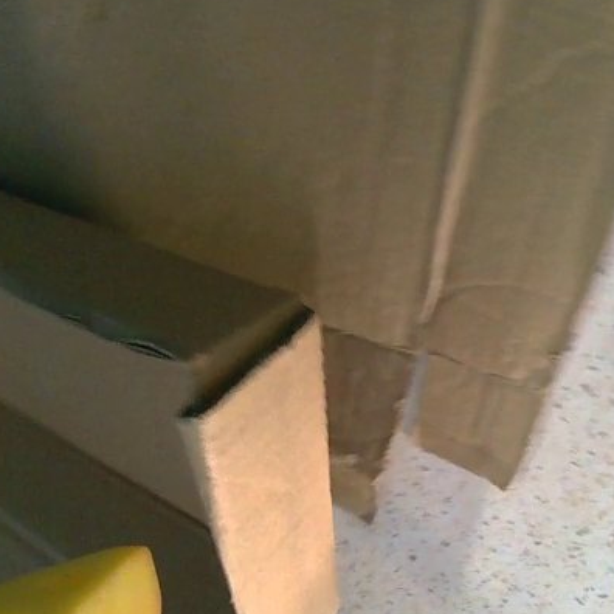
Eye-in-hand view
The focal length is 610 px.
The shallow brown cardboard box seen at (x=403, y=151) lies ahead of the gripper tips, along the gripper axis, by 4.9 inches.
